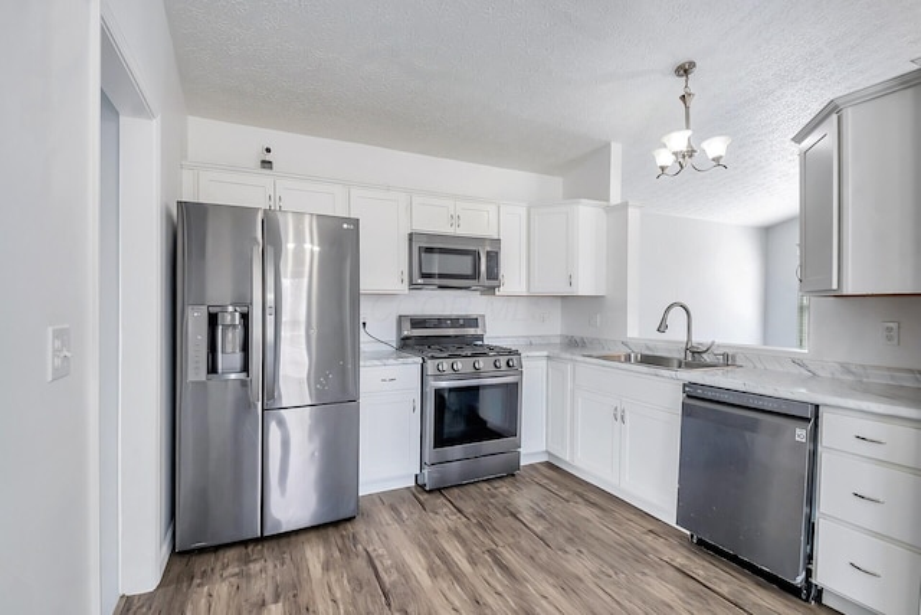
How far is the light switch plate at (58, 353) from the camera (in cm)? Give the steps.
Opposite edges: (59, 325), (59, 379)
Real size ~ 11.8 cm
Apparent size = 379 - 325 = 54 px
Focal length ~ 430 px
Distance = focal length * real size / apparent size = 430 * 11.8 / 54 = 94.0 cm
